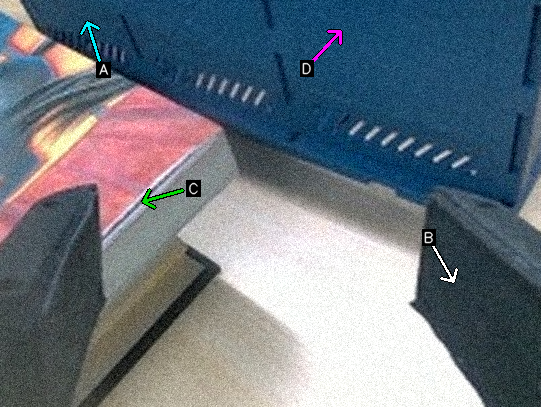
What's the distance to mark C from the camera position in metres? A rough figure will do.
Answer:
0.14 m
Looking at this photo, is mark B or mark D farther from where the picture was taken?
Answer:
mark D
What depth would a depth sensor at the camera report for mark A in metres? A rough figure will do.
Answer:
0.27 m
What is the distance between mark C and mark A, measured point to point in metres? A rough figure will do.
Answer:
0.16 m
